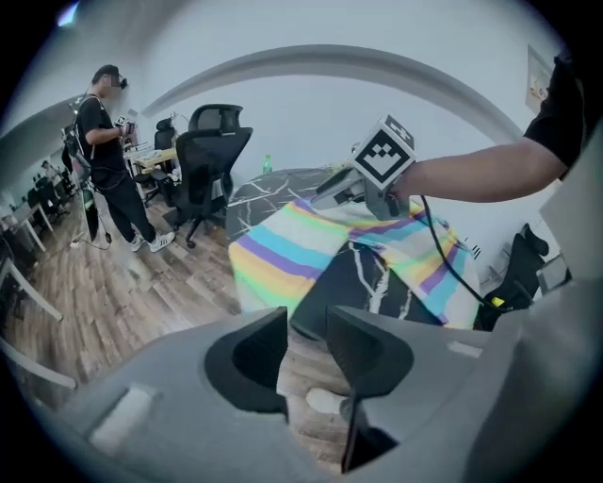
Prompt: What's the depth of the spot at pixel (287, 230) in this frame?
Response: 26.4 centimetres

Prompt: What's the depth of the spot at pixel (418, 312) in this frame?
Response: 16.9 centimetres

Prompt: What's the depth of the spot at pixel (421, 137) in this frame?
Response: 63.9 centimetres

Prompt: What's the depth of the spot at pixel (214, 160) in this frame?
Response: 76.2 centimetres

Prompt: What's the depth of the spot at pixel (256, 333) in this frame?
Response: 6.9 centimetres

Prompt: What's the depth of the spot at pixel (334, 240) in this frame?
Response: 26.4 centimetres

